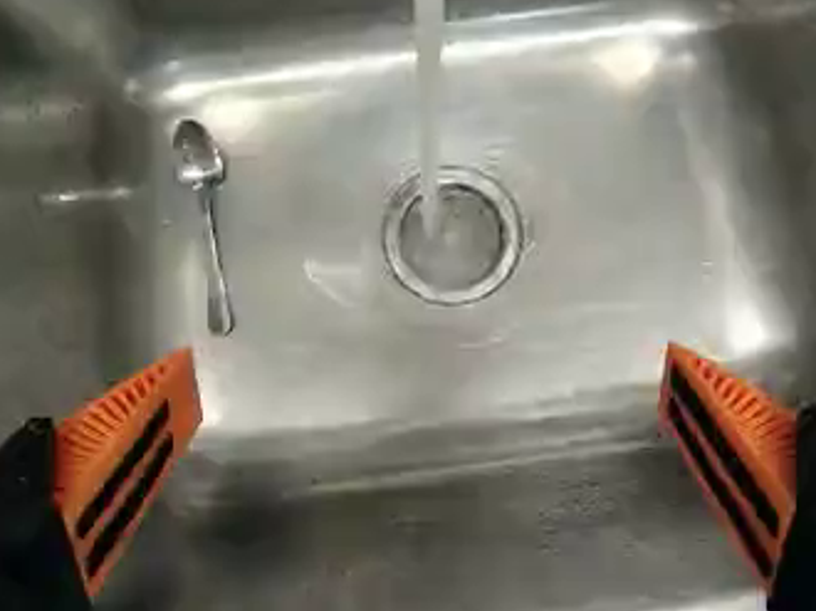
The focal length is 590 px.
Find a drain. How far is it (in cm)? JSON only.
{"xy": [463, 263], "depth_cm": 48.3}
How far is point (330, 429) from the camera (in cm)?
45.8
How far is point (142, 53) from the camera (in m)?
0.441
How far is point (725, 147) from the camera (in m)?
0.474
